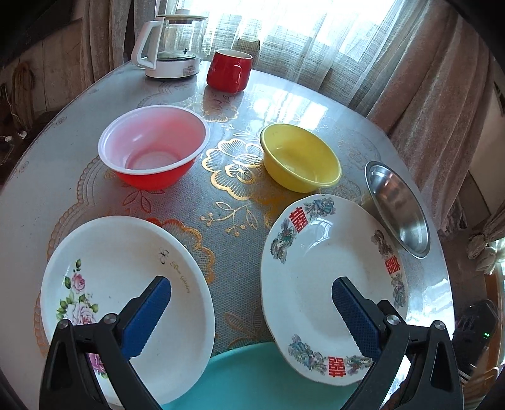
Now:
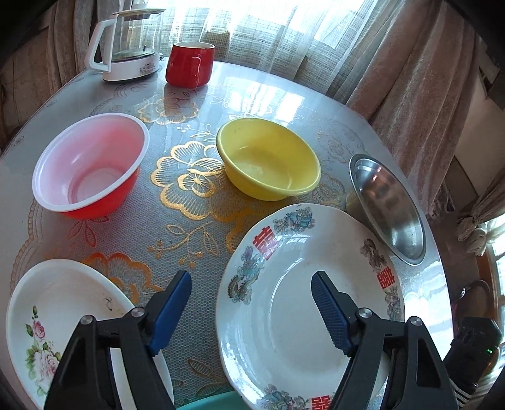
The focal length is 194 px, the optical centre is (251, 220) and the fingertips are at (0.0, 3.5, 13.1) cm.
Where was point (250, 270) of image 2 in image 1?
[287, 238]
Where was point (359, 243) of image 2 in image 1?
[371, 232]
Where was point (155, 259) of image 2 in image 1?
[206, 227]
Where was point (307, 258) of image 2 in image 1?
[329, 239]
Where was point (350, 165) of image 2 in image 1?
[366, 170]
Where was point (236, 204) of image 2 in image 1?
[272, 192]
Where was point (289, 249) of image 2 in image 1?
[315, 228]
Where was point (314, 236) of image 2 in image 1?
[335, 221]
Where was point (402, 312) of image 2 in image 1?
[406, 296]
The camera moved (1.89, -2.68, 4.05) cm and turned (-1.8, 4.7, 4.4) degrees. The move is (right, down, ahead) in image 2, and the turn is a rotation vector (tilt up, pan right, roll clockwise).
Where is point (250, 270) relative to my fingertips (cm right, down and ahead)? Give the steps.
In image 1: (287, 238)
Lens distortion: small
Without the rotation = (287, 238) rotated by (1.8, -4.7, -4.4) degrees = (272, 230)
Disparity in y = 230 - 270 = -40 px
Pixels from centre = 230 - 220 = 10 px
Depth = (focal length * move down - pixels from centre * move ahead) / disparity = (194 * (-2.68) - 10 * 4.05) / (-40) = (-519.92 - 40.5) / (-40) = -560.42 / (-40) = 14.0 cm
Right of the camera ≈ -0.1 cm
Down from the camera ≈ 3.8 cm
From the fingertips = (right, down, depth) - fingertips = (-0.1, 3.8, 14.0) - (0.0, 3.5, 13.1) = (-0.1, 0.3, 0.9) cm
Between the fingers? maybe
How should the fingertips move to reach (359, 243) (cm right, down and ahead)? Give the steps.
In image 1: (371, 232)
Lens distortion: too large to triangulate
Depth ≈ 18.0 cm
Right of the camera ≈ 11.4 cm
Down from the camera ≈ 2.4 cm
From the fingertips = (right, down, depth) - fingertips = (11.4, 2.4, 18.0) - (0.0, 3.5, 13.1) = (11.4, -1.1, 4.9) cm
Between the fingers? no
